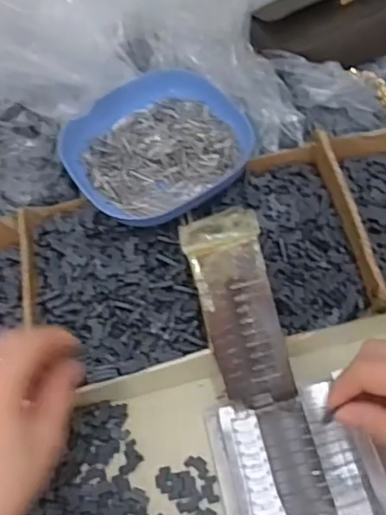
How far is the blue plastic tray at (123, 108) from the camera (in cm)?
50.5
